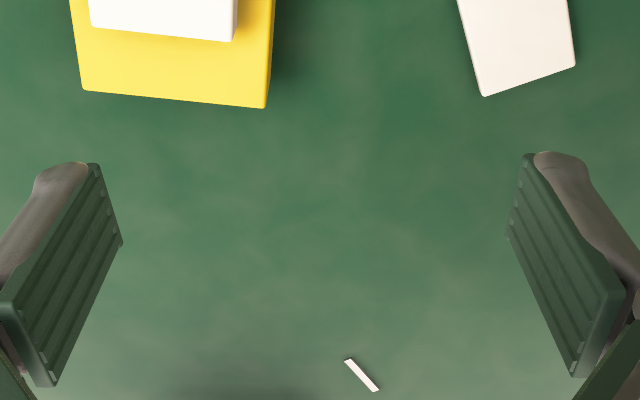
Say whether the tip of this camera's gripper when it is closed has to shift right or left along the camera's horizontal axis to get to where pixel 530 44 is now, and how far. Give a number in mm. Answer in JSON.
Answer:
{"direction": "right", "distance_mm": 110}

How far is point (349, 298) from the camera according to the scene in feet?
1.356

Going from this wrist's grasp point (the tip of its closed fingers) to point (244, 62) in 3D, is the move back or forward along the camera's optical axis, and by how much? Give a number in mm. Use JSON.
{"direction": "forward", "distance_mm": 130}

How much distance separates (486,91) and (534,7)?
0.048 meters

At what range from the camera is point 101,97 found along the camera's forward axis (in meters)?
0.316

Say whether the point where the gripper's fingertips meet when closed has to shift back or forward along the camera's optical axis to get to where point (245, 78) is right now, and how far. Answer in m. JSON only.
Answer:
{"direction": "forward", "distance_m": 0.134}

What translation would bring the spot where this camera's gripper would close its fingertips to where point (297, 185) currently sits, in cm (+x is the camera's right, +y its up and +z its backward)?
(-1.2, 0.8, -21.6)

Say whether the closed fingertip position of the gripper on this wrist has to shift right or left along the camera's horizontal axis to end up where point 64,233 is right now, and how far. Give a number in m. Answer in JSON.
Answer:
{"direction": "left", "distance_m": 0.049}

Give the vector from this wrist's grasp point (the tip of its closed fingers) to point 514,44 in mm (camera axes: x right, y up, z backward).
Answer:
(102, 79, -152)

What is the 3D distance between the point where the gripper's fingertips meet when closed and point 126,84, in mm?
174

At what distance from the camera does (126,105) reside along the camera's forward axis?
31.9cm

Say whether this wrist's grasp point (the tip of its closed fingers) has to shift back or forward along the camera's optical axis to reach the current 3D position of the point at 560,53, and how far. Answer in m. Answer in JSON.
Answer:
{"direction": "forward", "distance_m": 0.155}

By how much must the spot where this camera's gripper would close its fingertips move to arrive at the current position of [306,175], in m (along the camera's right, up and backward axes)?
(-0.006, 0.015, -0.211)

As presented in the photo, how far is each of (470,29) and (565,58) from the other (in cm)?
5.4

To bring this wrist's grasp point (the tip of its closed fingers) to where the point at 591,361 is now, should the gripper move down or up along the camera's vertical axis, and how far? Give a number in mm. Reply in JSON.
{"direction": "down", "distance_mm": 31}

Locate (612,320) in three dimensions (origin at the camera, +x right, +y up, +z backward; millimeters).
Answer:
(51, -21, -97)

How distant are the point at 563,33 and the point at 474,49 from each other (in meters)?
0.044

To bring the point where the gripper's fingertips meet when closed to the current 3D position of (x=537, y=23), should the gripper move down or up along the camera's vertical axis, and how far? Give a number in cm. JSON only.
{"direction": "up", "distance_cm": 8.8}

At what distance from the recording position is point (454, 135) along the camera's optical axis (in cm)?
33.0

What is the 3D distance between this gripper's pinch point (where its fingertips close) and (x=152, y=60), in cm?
16.4
